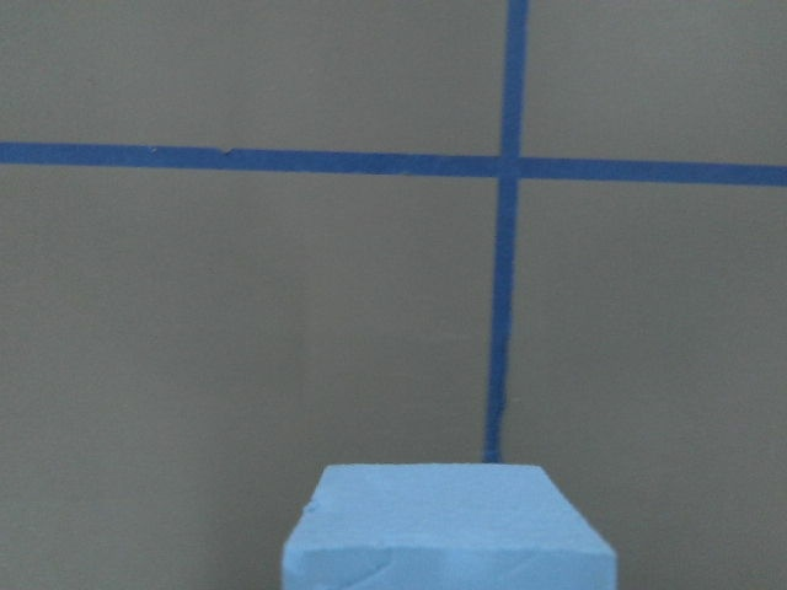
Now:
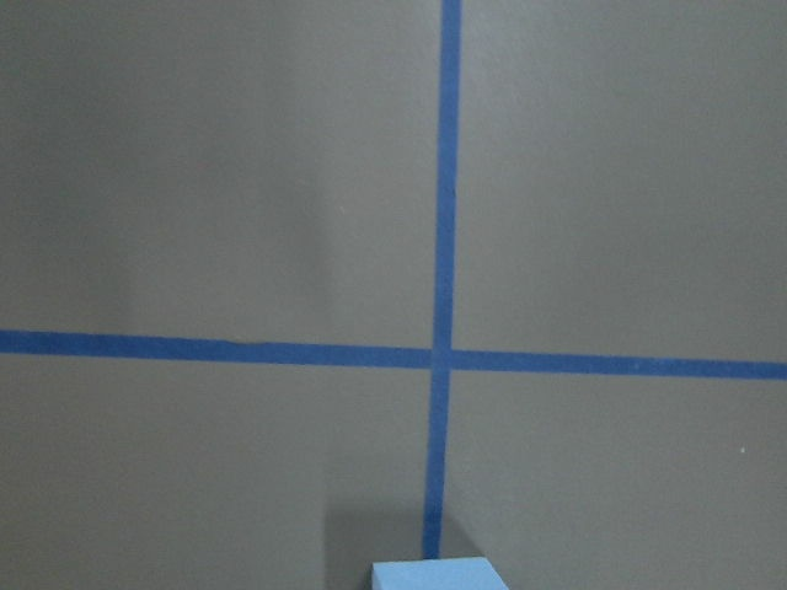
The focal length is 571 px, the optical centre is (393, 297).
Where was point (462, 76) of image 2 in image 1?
out of view
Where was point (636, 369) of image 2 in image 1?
out of view
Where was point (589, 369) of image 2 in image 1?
out of view
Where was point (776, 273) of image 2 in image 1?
out of view
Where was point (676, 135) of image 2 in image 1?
out of view
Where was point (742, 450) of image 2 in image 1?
out of view
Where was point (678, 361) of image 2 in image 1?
out of view
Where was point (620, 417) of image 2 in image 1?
out of view
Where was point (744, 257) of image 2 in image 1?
out of view
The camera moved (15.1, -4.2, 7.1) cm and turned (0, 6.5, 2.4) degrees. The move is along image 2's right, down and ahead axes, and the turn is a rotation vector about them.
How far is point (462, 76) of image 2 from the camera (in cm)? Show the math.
In image 1: out of view, so can't triangulate
Depth by eye: about 27.2 cm
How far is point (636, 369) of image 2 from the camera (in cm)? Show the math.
In image 1: out of view, so can't triangulate
Depth by eye: about 29.8 cm
